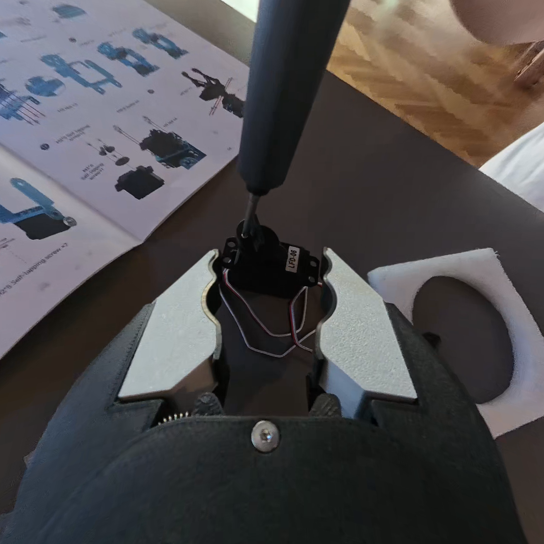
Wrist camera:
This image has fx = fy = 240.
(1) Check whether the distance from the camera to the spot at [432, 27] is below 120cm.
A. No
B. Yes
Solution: A.
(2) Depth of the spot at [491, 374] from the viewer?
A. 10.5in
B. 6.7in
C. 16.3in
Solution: B.
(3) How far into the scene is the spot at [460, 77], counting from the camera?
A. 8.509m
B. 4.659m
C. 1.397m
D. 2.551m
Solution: D.
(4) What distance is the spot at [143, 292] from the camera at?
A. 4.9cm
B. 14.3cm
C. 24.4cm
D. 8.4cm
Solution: B.
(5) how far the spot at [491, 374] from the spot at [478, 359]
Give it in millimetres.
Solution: 12mm
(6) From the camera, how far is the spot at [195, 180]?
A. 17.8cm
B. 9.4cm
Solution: A.
